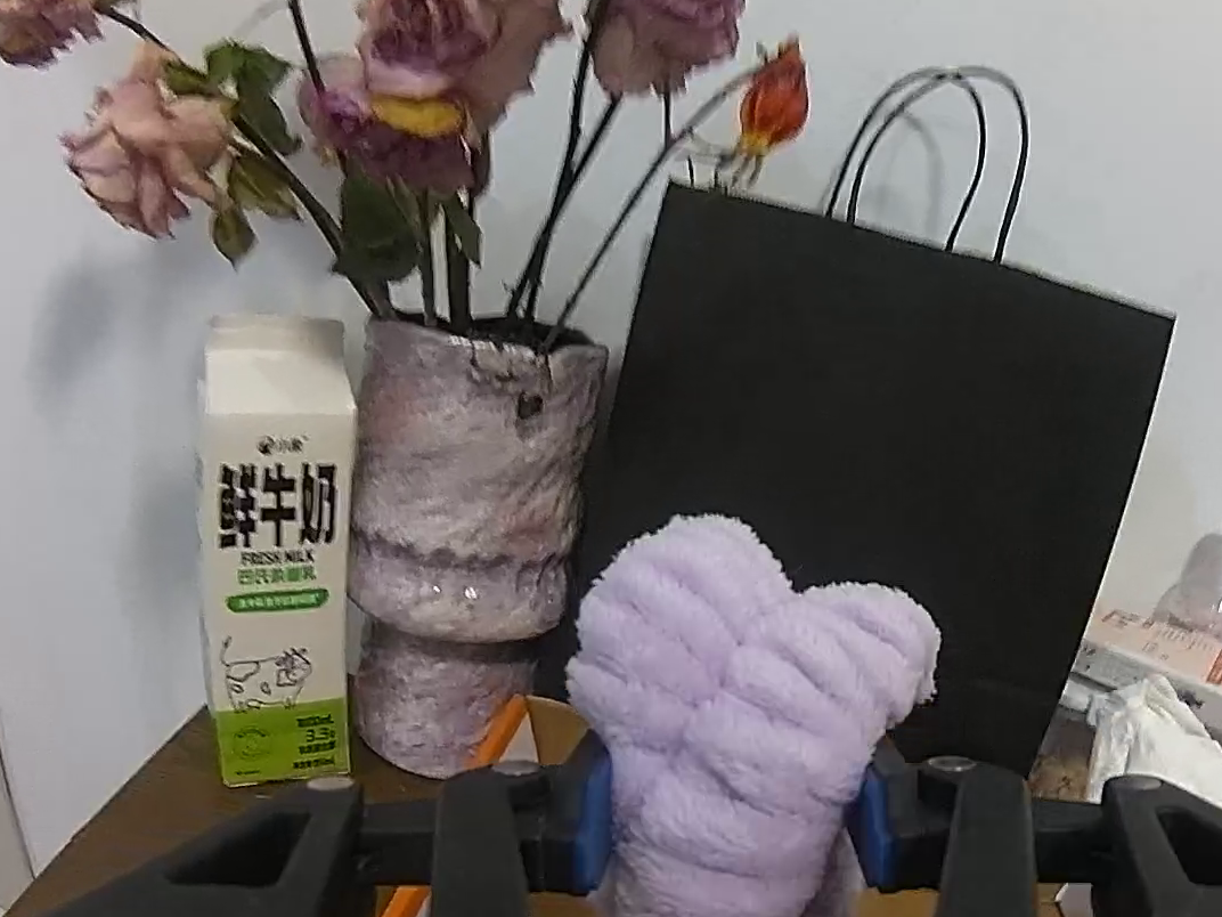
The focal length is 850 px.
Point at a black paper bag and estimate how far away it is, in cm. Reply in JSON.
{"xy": [926, 421], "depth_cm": 38.6}
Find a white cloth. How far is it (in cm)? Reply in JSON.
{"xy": [1148, 729], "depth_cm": 17.5}
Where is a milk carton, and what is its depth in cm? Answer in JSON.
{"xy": [274, 395], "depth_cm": 34.1}
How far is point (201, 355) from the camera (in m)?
0.484
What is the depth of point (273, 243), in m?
0.466
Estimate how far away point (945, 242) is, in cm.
47.3
